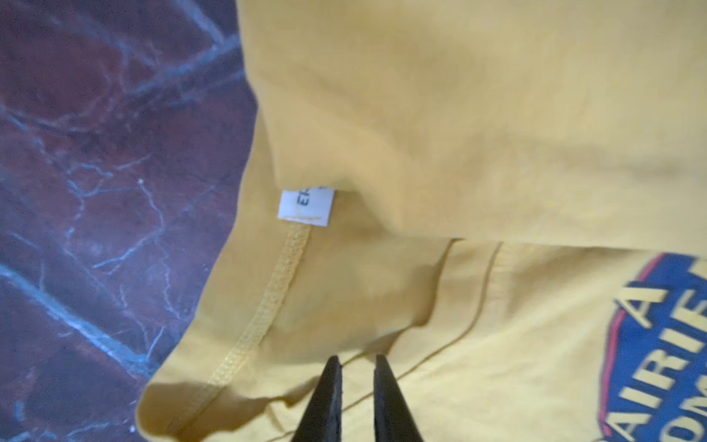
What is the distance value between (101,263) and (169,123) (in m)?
0.05

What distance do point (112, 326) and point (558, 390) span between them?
180 mm

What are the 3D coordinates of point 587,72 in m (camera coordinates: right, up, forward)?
(0.071, 0.042, 0.078)

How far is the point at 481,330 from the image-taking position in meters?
0.10

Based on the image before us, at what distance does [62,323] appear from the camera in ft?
0.31

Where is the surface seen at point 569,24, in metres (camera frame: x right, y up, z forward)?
(0.062, 0.053, 0.074)

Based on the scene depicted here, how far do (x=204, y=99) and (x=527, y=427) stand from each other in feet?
0.58

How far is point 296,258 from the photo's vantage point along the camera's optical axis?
0.297ft

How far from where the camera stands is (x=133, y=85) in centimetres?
8.1

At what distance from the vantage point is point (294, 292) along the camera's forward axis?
9.3cm

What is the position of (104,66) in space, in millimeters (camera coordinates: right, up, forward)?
(-75, 44, 80)

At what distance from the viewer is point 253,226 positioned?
8.9cm

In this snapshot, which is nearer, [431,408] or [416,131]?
[416,131]

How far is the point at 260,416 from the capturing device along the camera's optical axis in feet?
0.33

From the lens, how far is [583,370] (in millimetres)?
108

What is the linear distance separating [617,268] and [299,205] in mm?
120

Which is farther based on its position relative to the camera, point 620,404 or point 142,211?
point 620,404

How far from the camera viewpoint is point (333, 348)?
0.320ft

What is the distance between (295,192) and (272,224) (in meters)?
0.01

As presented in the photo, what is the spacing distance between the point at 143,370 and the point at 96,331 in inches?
0.82

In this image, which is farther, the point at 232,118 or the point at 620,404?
the point at 620,404
